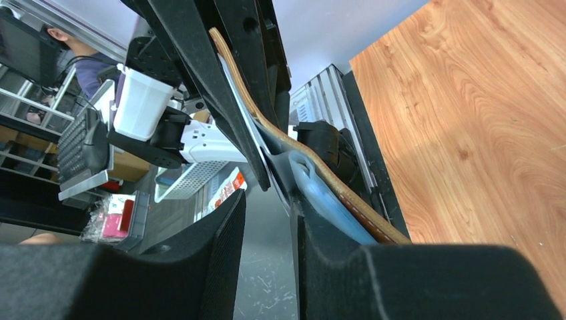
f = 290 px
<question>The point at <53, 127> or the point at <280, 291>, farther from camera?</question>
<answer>Out of the point at <53, 127> and the point at <280, 291>, the one further from the camera is the point at <53, 127>.</answer>
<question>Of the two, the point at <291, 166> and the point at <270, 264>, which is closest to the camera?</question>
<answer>The point at <291, 166> and the point at <270, 264> differ in depth, and the closer of them is the point at <291, 166>.</answer>
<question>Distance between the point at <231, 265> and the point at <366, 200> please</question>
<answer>A straight line from the point at <231, 265> to the point at <366, 200> would be 43.5 centimeters long.</answer>
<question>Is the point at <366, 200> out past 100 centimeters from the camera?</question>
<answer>No.</answer>
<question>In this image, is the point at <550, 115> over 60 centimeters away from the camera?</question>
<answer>No.</answer>
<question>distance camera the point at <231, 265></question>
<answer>The range from the camera to the point at <231, 265> is 10.5 centimeters.</answer>
